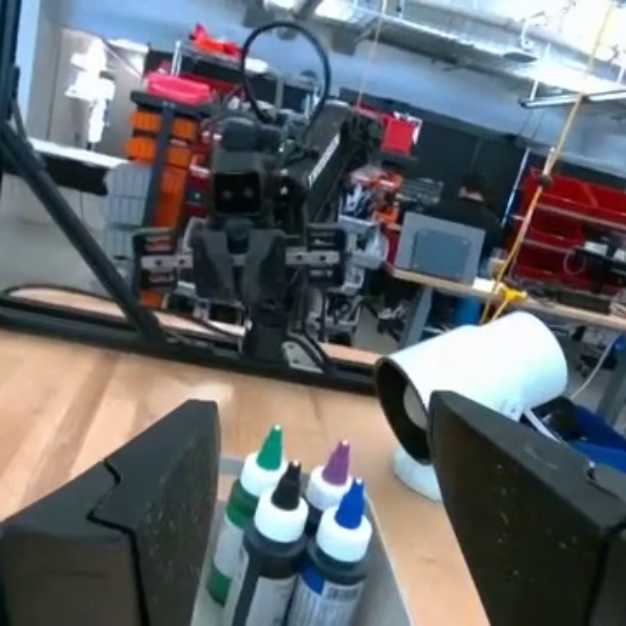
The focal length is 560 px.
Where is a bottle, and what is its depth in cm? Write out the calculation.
Position in the image: (272, 553)
Edges: (244, 539), (301, 555)
Span in the image = √((301 − 244)² + (555 − 539)²) = 59 px
Physical span ≈ 3.1 cm
Depth = focal length × physical span ÷ span in the image = 560 × 3.1 ÷ 59 = 29.4 cm
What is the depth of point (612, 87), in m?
4.557
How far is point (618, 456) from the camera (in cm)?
242.1
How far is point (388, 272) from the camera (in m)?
2.307
